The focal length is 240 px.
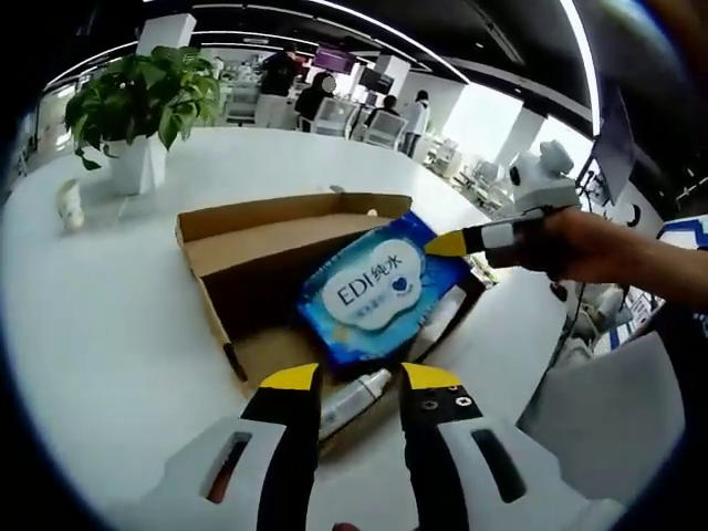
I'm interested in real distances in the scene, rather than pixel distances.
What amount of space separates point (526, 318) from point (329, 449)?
488 mm

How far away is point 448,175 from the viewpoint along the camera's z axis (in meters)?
4.420

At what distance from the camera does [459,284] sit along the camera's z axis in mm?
307

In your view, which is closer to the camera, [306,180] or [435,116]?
[306,180]

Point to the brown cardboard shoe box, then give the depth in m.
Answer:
[221, 260], 0.183 m

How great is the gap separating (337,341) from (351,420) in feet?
0.253

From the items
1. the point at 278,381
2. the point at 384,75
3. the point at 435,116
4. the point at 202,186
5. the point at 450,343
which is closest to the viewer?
the point at 278,381

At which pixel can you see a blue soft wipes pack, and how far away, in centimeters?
(376, 290), 21.6 centimeters

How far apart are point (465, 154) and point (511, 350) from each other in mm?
5450

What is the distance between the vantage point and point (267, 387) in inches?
3.25

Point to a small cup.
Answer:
(69, 205)

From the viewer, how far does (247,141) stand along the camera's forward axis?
2.116 ft

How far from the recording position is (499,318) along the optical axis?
397mm

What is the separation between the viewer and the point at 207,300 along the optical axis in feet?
0.464

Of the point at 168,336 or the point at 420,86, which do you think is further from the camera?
the point at 420,86

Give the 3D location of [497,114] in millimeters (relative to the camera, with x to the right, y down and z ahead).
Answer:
(3034, -3367, 3818)

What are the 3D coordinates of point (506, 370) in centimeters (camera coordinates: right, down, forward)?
(23.4, 17.2, 30.1)

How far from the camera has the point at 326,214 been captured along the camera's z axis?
41.8cm

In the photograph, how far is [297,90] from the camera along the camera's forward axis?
2.145 meters

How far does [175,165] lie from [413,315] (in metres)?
0.629

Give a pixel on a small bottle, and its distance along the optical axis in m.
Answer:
(354, 389), 0.194 m

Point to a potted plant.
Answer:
[138,100]
